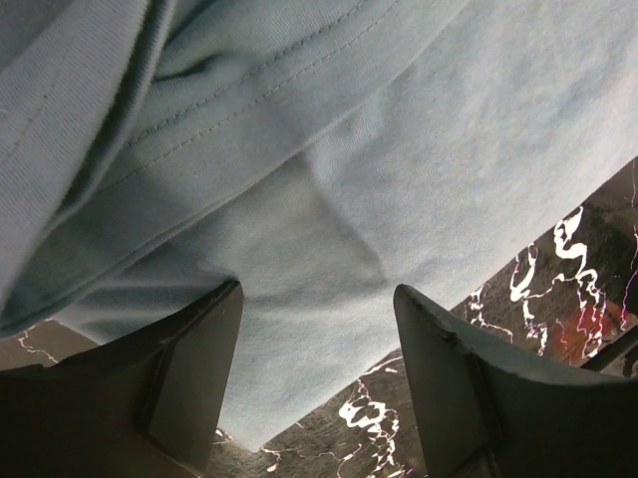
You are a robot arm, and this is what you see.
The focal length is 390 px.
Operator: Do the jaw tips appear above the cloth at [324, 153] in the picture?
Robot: no
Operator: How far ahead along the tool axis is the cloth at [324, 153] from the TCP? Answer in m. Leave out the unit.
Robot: 0.018
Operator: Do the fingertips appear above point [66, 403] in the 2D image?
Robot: yes
